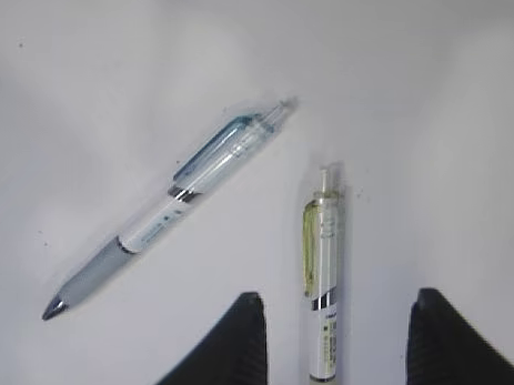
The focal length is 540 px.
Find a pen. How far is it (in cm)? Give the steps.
Position in the image: (241, 138)
Opposite edges: (42, 317), (282, 101)
Apparent span = sqrt((282 - 42)**2 + (317 - 101)**2) = 323 px
Physical span ~ 14.8 cm
Depth = focal length * physical span / apparent span = 540 * 14.8 / 323 = 24.7 cm
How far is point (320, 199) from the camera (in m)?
0.23
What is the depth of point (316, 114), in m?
0.23
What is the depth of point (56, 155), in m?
0.25
